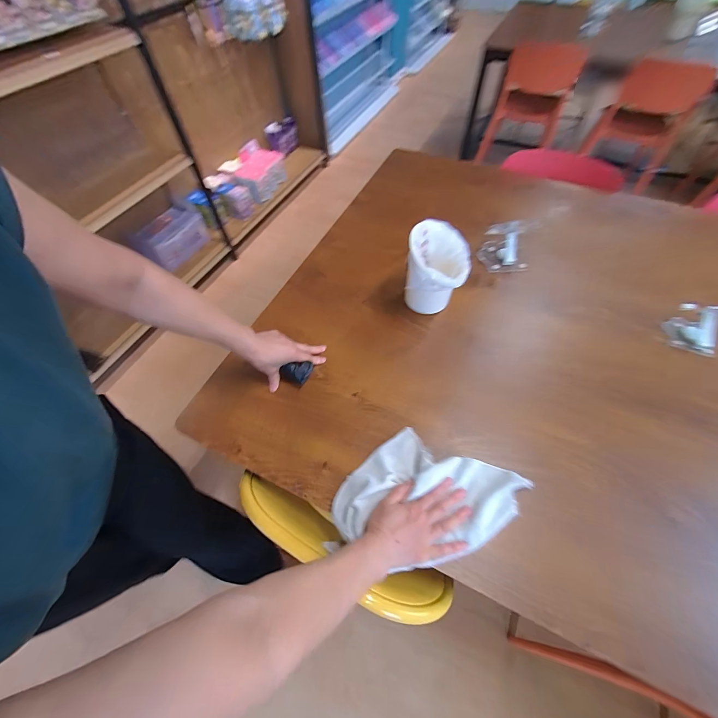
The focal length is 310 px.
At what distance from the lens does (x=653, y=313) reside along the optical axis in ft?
2.392

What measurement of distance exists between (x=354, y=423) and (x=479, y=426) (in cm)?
24.7

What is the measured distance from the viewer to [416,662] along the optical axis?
930 mm

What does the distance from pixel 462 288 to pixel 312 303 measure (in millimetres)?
378

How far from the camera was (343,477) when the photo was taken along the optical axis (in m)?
0.542

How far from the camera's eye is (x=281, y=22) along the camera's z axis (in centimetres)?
170.0

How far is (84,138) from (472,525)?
7.119 feet

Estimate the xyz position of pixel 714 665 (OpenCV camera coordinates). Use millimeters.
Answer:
(475, 409, 408)

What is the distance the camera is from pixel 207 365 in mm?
1677

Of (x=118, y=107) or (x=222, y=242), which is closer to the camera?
(x=118, y=107)

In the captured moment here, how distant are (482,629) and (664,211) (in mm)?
1387

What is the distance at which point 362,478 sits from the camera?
533mm

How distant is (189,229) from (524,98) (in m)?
2.291

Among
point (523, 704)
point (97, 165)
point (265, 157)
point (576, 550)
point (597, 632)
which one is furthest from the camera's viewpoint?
point (265, 157)

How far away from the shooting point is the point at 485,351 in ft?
2.259

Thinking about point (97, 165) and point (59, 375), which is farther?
point (97, 165)

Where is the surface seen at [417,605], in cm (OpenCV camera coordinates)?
(8.9, 37.6, 46.7)

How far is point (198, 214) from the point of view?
1739 millimetres

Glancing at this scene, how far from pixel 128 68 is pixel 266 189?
0.855m

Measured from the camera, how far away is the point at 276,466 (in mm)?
560

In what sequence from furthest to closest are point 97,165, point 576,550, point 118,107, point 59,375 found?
point 97,165 → point 118,107 → point 576,550 → point 59,375

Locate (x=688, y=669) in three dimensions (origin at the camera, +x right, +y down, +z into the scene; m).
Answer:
(0.436, 0.412, 0.406)

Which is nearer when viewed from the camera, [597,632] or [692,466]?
[597,632]
